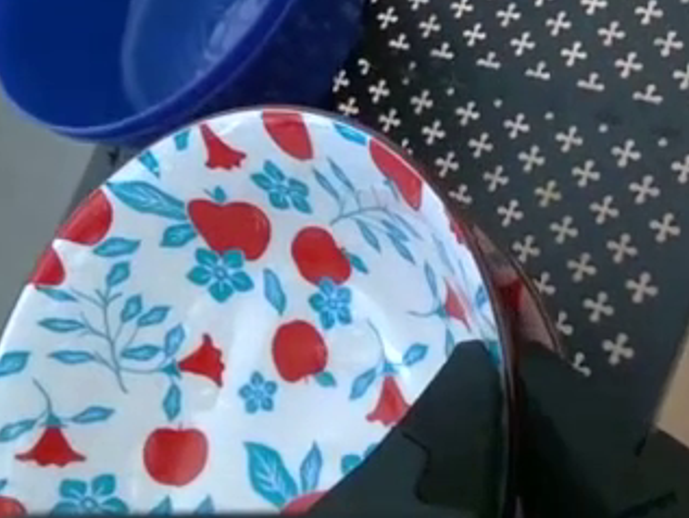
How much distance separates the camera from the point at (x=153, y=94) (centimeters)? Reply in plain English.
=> I'd say 25.3 cm.
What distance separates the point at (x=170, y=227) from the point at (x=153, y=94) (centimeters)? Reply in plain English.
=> About 12.0 cm apart.
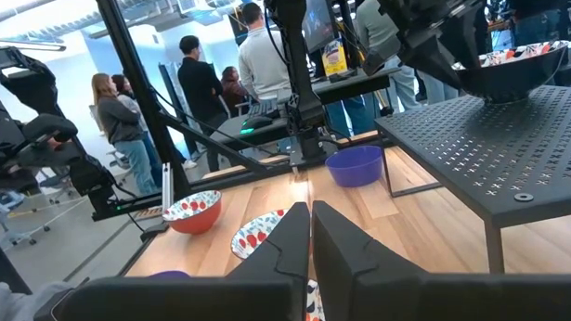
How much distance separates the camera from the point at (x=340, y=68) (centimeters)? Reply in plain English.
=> I'd say 147.8 cm.
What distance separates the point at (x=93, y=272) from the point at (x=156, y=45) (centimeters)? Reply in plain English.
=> About 315.3 cm apart.
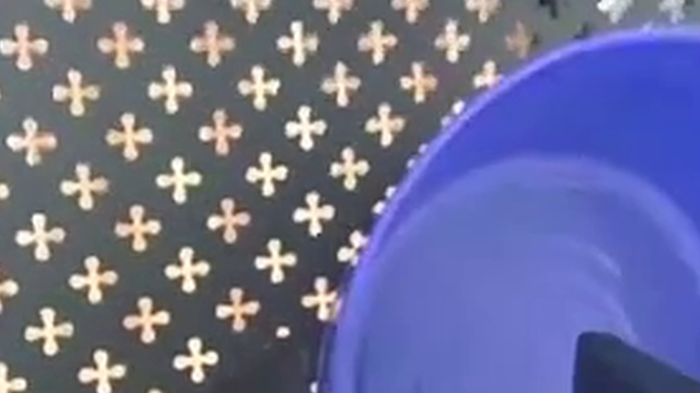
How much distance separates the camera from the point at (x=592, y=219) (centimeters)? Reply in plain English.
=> I'd say 16.3 cm.
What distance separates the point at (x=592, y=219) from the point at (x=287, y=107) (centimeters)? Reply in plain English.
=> About 6.4 cm apart.
